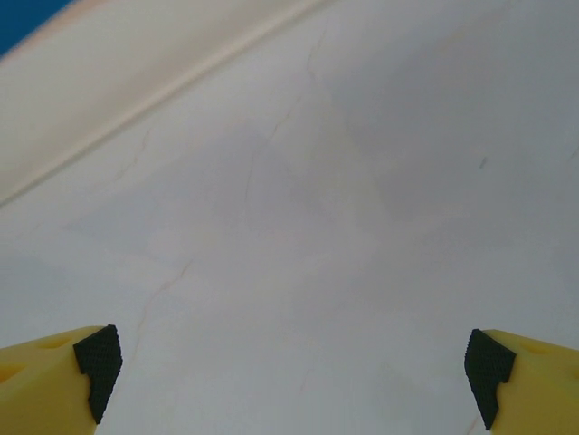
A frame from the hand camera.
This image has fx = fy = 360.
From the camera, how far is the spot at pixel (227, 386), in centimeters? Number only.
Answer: 27.5
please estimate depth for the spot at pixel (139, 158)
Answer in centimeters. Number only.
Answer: 42.4
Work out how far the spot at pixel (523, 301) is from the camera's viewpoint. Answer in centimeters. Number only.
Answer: 21.6
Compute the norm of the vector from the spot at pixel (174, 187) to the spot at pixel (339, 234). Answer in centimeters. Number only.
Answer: 19.6
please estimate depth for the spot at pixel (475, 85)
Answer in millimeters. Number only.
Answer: 280
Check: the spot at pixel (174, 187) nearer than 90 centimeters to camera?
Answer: Yep
